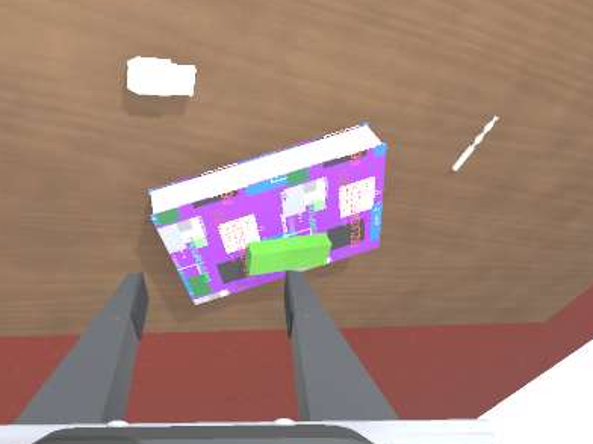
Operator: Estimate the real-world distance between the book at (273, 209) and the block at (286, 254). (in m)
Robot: 0.045 meters or so.
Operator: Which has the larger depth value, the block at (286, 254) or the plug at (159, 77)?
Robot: The block sits farther back.
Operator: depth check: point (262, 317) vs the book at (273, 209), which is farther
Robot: Probably point (262, 317).
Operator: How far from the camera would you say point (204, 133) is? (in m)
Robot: 0.295 meters from the camera.
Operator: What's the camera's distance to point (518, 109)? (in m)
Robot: Somewhere near 0.390 meters.
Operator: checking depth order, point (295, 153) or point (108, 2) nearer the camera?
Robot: Point (108, 2).
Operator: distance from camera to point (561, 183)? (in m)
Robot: It's 0.497 meters away.
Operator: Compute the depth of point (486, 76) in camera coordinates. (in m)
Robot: Roughly 0.350 meters.
